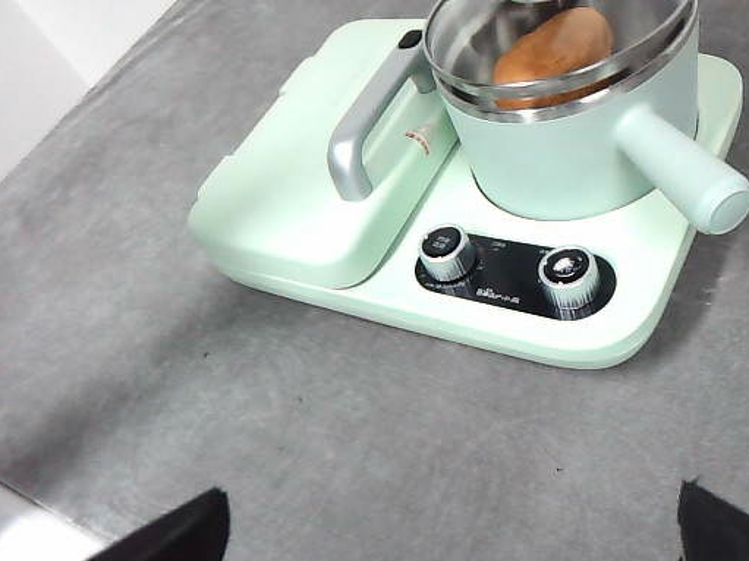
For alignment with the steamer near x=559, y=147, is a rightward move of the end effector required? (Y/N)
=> Y
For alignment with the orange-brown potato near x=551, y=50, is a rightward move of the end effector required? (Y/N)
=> Y
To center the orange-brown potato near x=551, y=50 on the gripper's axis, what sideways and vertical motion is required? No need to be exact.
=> 6cm right and 9cm up
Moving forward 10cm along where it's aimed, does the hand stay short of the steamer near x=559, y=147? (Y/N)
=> Y
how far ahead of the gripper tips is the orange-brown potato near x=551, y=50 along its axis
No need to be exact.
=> ~32cm
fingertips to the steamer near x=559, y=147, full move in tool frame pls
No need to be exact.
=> 6cm right, 4cm up and 28cm forward
